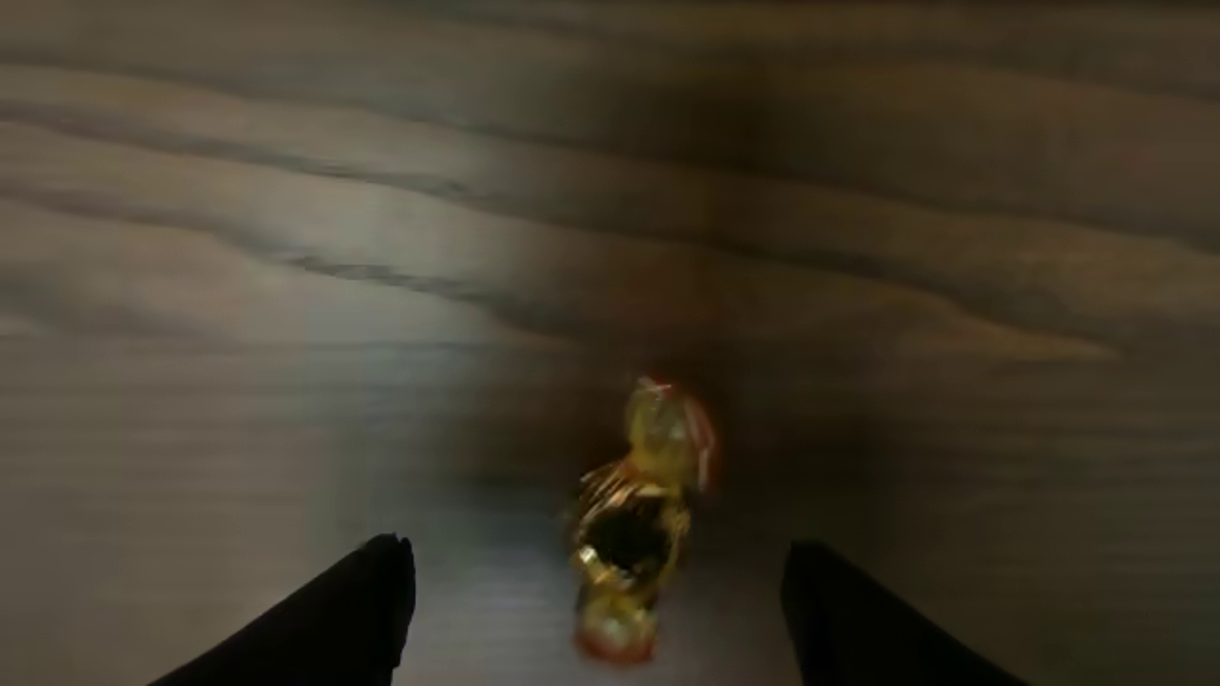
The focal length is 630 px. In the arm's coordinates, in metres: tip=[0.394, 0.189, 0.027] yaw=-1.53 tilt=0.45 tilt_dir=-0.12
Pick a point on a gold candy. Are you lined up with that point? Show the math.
Gold candy: at (639, 513)
Spot straight below the gripper: (612, 451)
Gap right in the image: about 0.006 m
Gap up in the image: about -0.010 m
Image right, in the arm's axes = (cos(yaw), sin(yaw)) = (cos(-1.53), sin(-1.53)) = (0.041, -0.999)
Image up, in the arm's axes = (-sin(yaw), cos(yaw)) = (0.999, 0.041)
Move = gap right * image right + gap up * image up = 0.006 * (0.041, -0.999) + (-0.010) * (0.999, 0.041) = (-0.010, -0.006) m
Target = tip + move = (0.394, 0.189) + (-0.010, -0.006) = (0.384, 0.183) m
Distance to move = sqrt((-0.010)^2 + (-0.006)^2) = 0.012 m
Lined up (within 0.02 m)? 0.012 < 0.02, so yes
